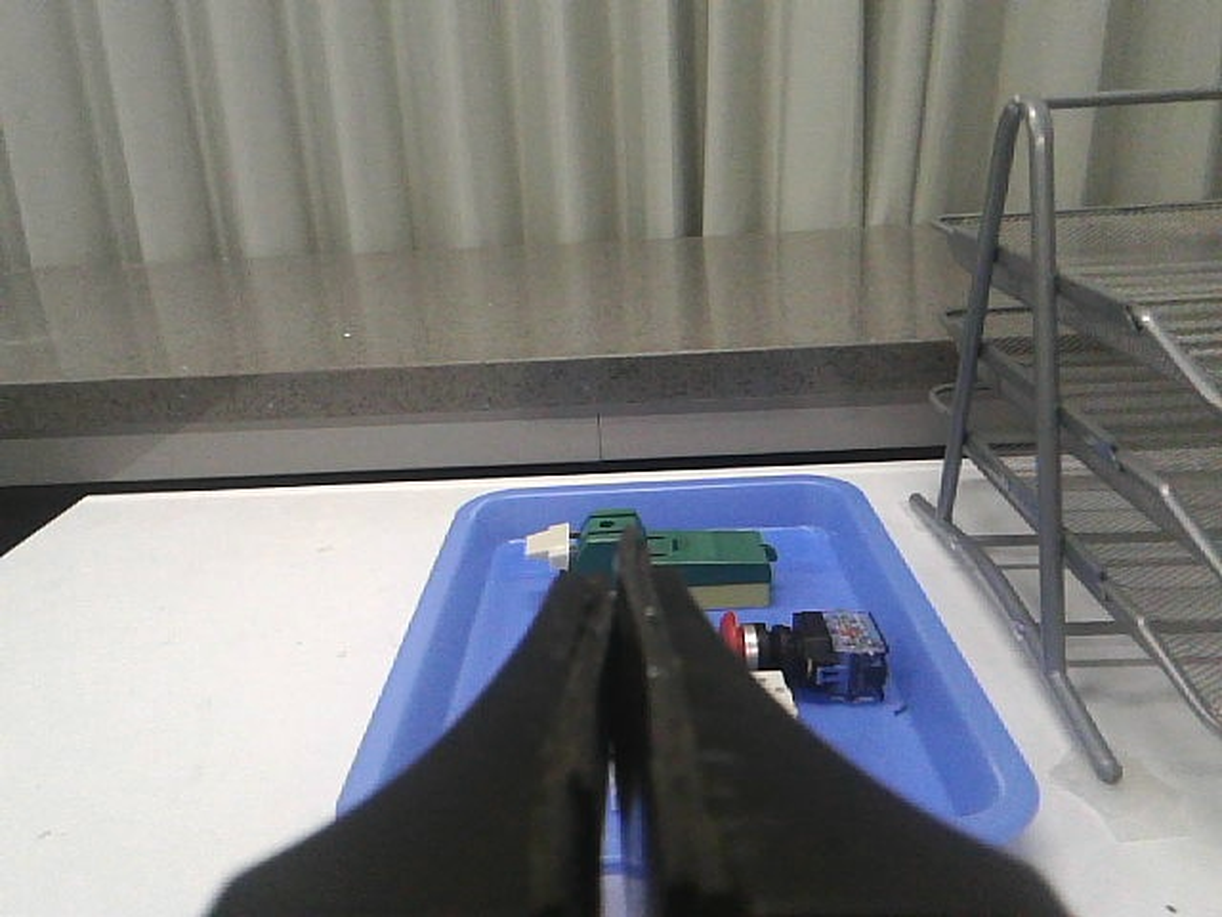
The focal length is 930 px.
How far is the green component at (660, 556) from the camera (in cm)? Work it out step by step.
Physical size ≈ 10.9 cm
Endpoints: (577, 543), (771, 575)
Size in pixels = √((771 - 577)² + (575 - 543)²) = 197 px
Distance from the camera = focal length · physical size / size in pixels = 930 · 10.9 / 197 = 51.5 cm
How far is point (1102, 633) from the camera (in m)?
0.460
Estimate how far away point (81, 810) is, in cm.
40.8
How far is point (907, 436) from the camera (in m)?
0.727
